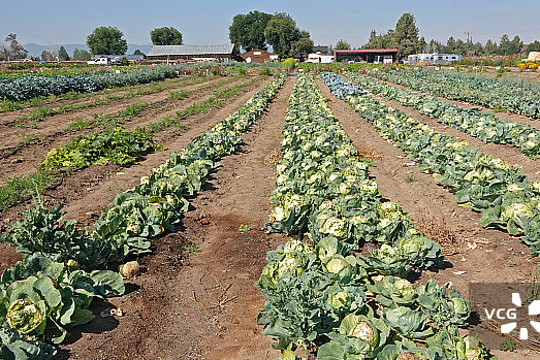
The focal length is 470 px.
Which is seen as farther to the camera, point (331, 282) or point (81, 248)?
point (81, 248)

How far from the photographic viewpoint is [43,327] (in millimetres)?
4392

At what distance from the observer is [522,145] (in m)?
12.2

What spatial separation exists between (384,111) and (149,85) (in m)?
27.8

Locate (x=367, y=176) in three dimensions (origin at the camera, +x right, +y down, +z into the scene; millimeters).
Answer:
(2154, -67, 10293)

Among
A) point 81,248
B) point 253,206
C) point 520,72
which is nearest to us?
point 81,248

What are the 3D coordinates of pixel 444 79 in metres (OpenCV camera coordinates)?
(13.49, -7.73, 35.82)

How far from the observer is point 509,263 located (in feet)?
19.7

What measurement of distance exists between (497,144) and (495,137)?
23 cm

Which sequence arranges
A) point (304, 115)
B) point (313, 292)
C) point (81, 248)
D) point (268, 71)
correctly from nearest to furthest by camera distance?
point (313, 292), point (81, 248), point (304, 115), point (268, 71)

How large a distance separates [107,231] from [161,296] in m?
1.36

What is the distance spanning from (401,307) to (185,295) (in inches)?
103

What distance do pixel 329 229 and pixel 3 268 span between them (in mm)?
4376

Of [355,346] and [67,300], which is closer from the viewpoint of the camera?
[355,346]

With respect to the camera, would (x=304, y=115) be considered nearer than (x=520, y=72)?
Yes

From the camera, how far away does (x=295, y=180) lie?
8.37m

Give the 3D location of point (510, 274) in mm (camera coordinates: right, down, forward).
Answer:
(2996, 1183, 5703)

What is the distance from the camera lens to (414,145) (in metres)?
12.3

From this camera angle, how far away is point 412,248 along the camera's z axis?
5308mm

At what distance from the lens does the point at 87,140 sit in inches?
497

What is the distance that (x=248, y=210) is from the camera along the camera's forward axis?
8.46 metres

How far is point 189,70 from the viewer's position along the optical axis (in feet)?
205

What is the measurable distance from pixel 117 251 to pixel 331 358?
3.61m
